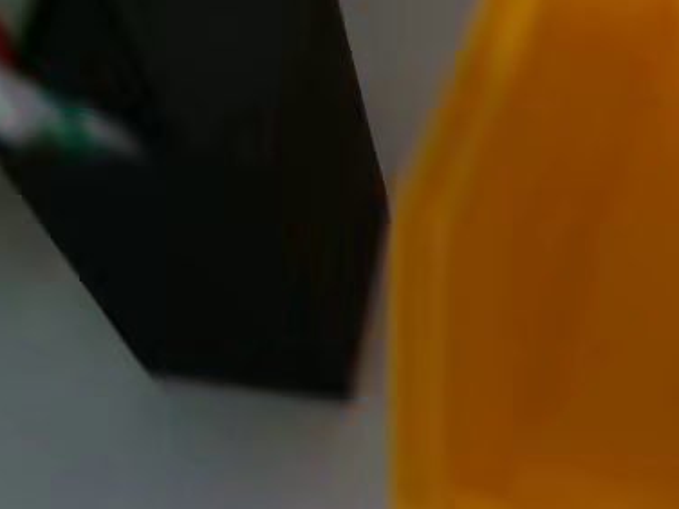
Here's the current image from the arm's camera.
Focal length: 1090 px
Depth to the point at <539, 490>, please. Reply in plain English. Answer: The camera's distance to the point at <539, 490> comes out to 296mm.
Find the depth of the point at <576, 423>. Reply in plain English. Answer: The point at <576, 423> appears at a camera distance of 304mm.
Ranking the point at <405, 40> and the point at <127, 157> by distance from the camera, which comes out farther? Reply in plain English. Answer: Of the point at <405, 40> and the point at <127, 157>, the one with the larger depth is the point at <405, 40>.
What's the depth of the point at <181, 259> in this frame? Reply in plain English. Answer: The z-distance from the camera to the point at <181, 259> is 284mm.
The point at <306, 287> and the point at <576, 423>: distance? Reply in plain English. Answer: distance from the point at <306, 287> to the point at <576, 423> is roughly 86mm
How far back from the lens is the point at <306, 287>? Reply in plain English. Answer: The distance between the lens and the point at <306, 287> is 283mm.
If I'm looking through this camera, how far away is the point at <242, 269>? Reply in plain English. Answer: The scene depth at the point at <242, 269> is 281mm.
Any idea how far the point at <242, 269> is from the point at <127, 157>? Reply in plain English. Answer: The point at <242, 269> and the point at <127, 157> are 44mm apart.
